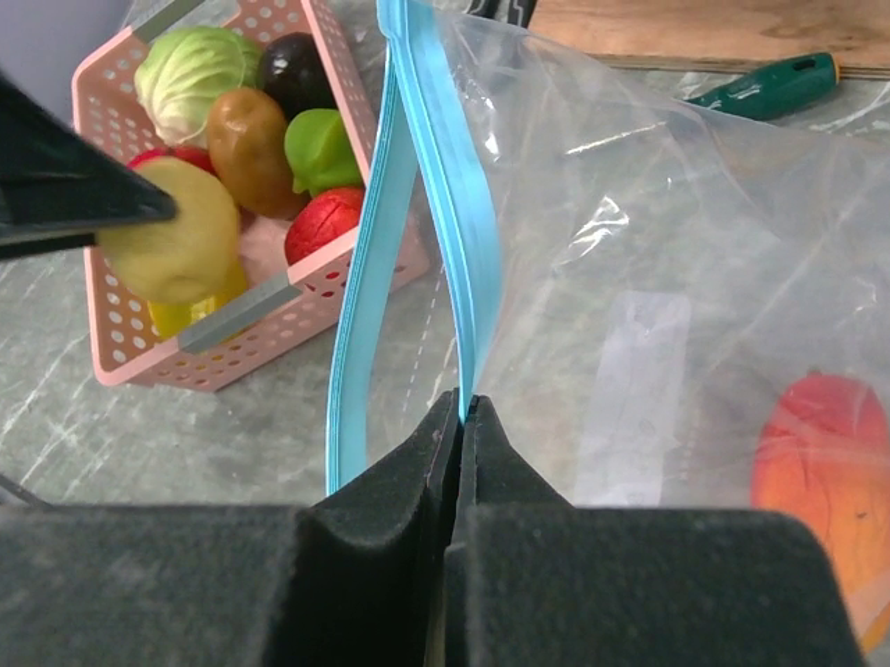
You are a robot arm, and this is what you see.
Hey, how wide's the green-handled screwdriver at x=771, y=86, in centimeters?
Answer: 2.9 centimetres.
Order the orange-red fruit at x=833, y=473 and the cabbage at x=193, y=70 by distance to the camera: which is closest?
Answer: The orange-red fruit.
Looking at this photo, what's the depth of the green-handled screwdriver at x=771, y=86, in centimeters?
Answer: 32.4 centimetres.
